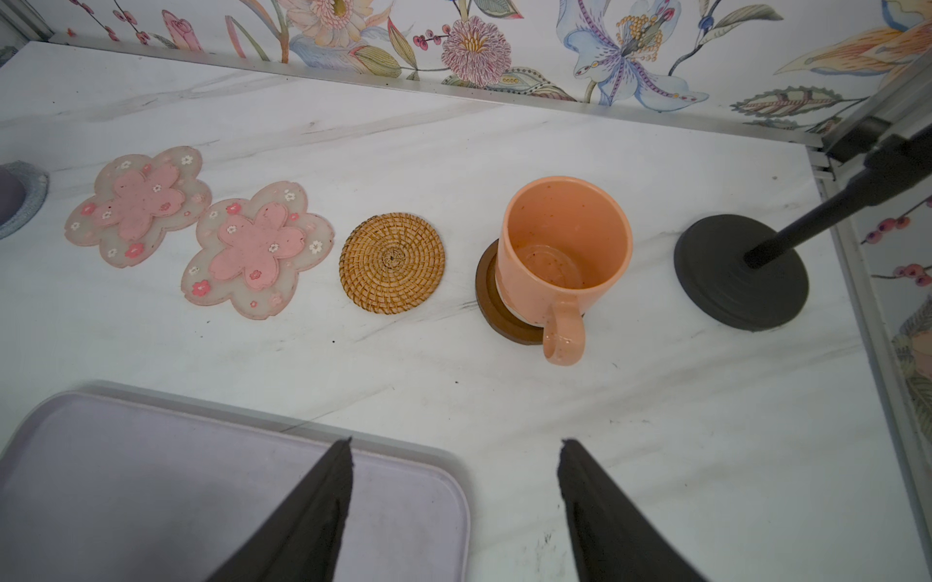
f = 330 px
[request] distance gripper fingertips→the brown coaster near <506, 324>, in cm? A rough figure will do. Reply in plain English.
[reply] From the end effector fingertips to the brown coaster near <506, 324> it is 21 cm.
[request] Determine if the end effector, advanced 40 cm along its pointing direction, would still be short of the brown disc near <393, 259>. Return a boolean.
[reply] false
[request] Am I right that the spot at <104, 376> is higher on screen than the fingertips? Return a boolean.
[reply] True.
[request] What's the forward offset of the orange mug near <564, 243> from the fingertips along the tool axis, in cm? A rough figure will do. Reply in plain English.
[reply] To be level with the orange mug near <564, 243>, the gripper must still advance 22 cm.
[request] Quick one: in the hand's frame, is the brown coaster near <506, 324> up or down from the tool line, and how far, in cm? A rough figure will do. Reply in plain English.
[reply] The up/down offset of the brown coaster near <506, 324> from the tool axis, in the gripper's own frame, is 8 cm down.
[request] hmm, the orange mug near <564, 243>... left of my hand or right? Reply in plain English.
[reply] The orange mug near <564, 243> lies to the gripper's right.
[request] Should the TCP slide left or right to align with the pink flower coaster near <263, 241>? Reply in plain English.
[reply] Horizontally, the pink flower coaster near <263, 241> is offset from the gripper to the left.
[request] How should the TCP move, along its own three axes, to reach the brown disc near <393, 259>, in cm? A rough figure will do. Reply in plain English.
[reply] Measured from the fingertips in the tool frame, the brown disc near <393, 259> lies 7 cm to the left, 4 cm down and 24 cm forward.
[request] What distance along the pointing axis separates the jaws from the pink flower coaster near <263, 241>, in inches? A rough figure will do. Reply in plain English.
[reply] Projected onto the approach axis, the distance from the fingertips to the pink flower coaster near <263, 241> comes to 10 in.
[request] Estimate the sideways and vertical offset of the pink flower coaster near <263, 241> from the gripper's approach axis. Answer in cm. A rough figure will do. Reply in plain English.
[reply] To line the gripper up with the pink flower coaster near <263, 241> in its own frame, it should move 21 cm to the left and 3 cm down.
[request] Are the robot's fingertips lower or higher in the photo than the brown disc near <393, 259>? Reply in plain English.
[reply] The robot's fingertips are lower in the photo.
